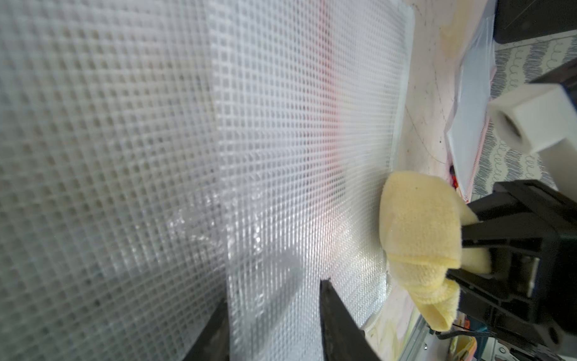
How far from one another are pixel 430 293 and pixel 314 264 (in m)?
0.085

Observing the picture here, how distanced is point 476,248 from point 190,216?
0.185 meters

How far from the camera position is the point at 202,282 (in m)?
0.083

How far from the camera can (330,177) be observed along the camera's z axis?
0.124 m

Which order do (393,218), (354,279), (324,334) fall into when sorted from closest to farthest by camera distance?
1. (324,334)
2. (393,218)
3. (354,279)

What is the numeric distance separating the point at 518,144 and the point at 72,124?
20.7 cm

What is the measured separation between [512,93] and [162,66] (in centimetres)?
17.3

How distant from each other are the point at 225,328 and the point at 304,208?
62 mm

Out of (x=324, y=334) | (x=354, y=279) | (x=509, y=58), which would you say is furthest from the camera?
(x=509, y=58)

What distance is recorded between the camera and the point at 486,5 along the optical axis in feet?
1.113

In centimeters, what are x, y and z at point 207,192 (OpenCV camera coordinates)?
(-3.0, 0.4, 7.7)

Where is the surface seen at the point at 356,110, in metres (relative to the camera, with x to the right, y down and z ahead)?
(0.041, -0.040, 0.129)

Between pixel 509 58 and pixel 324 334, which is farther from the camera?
pixel 509 58

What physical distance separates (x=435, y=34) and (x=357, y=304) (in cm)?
24.7

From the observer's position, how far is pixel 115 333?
2.58 inches

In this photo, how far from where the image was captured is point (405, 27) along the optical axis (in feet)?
0.526

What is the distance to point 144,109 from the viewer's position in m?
0.059

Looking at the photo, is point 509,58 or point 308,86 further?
point 509,58

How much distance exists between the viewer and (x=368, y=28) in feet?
0.409

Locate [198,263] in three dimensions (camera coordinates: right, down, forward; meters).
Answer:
(-0.034, 0.029, 0.080)

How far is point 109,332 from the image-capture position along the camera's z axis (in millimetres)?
64

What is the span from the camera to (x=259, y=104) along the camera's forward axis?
0.082 meters

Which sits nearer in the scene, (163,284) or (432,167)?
(163,284)
